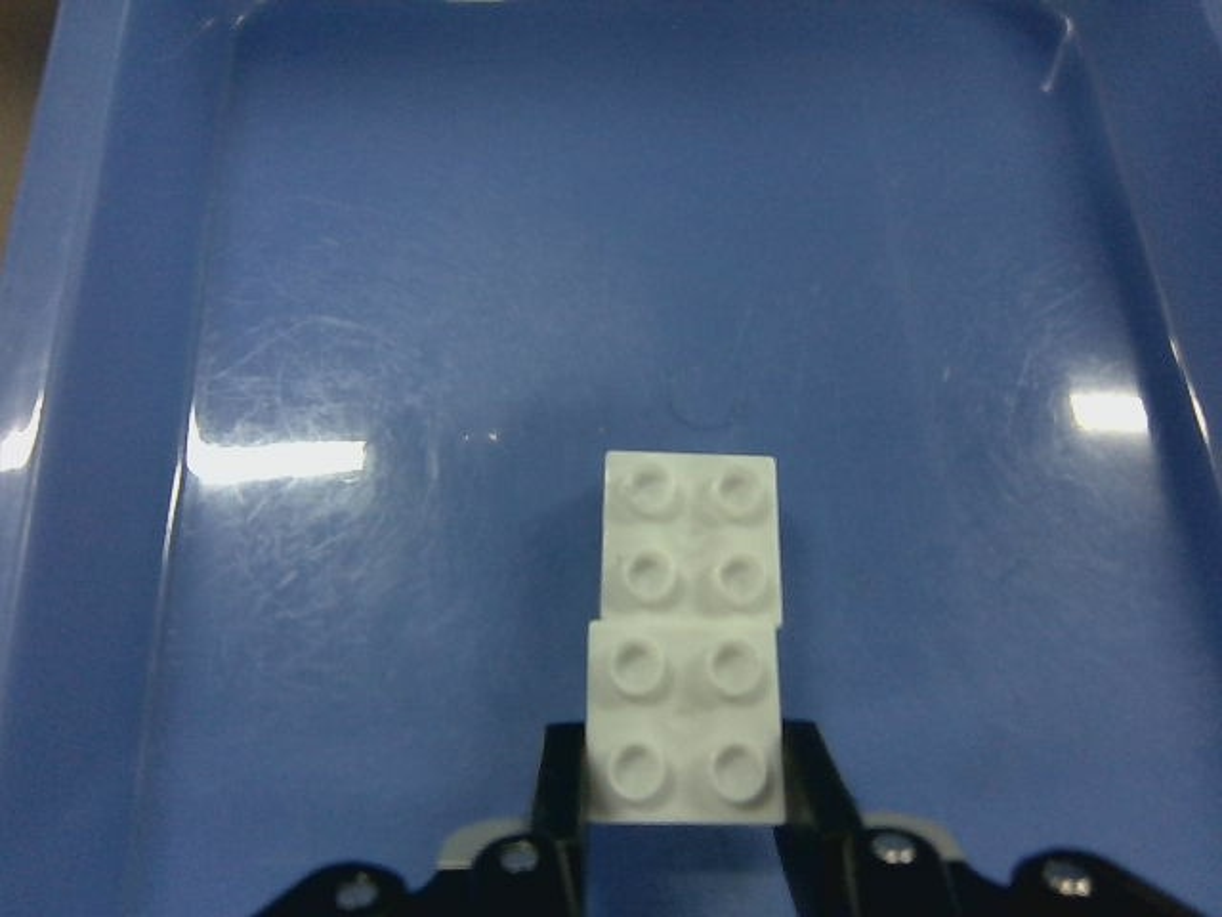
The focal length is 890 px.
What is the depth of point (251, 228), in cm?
20.3
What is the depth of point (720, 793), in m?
0.143
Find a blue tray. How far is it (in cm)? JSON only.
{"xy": [358, 266], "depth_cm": 20.1}
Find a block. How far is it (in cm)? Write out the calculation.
Location: (690, 520)
Edges: (604, 535), (778, 541)
Size in the image = sqrt((778 - 604)**2 + (541 - 535)**2) = 174 px
Actual size ~ 3.1 cm
Depth = focal length * actual size / size in the image = 890 * 3.1 / 174 = 15.9 cm
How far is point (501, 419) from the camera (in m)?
0.189
